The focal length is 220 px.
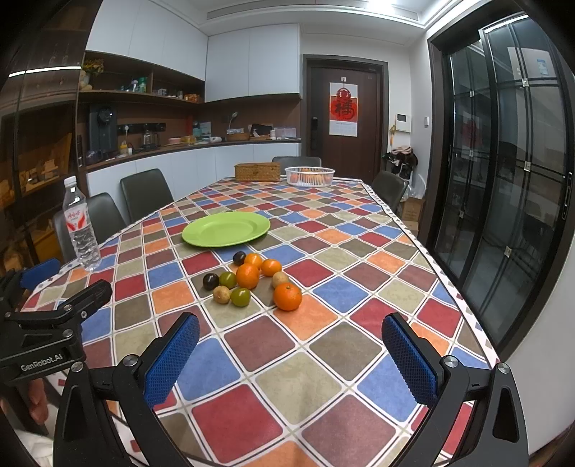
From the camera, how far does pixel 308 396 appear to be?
7.25 inches

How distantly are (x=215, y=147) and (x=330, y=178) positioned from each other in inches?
62.61

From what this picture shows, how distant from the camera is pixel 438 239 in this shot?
5.904 ft

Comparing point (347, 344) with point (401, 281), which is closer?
point (347, 344)

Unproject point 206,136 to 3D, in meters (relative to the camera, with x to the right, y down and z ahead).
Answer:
(-1.013, -1.328, 2.272)

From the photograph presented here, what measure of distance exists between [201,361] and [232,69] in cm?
251.2

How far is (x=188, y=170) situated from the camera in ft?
5.494

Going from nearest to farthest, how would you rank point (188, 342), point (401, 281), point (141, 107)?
point (188, 342) < point (401, 281) < point (141, 107)

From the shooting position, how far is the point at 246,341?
9.75 inches

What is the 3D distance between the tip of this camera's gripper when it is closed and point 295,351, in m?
0.138

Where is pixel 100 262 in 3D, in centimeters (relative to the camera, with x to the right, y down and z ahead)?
(-46.5, 3.7, 39.0)

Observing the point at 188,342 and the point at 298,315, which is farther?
the point at 298,315

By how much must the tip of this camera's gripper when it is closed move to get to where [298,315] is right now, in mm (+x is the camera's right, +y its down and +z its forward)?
(9, 55, 163)

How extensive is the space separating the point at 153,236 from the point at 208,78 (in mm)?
2203

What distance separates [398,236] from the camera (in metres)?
0.532

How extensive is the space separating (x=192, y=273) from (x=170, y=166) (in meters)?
1.437

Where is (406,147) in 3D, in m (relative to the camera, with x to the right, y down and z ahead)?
(1.247, -1.079, 1.992)

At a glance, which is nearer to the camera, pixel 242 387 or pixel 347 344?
pixel 242 387

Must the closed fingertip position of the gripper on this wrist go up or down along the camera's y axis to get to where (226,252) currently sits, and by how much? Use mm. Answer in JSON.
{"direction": "up", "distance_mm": 26}

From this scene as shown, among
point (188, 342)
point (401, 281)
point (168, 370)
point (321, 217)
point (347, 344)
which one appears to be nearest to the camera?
point (168, 370)

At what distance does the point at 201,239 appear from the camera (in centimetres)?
49.5

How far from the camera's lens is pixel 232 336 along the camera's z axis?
0.837 ft

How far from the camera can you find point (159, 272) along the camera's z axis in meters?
0.375

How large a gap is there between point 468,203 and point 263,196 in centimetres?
153.8

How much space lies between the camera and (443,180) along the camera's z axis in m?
1.612

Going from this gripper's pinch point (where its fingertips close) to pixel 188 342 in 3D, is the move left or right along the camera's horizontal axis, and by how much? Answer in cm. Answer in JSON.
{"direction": "left", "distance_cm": 5.2}

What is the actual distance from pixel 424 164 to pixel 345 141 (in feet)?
3.232
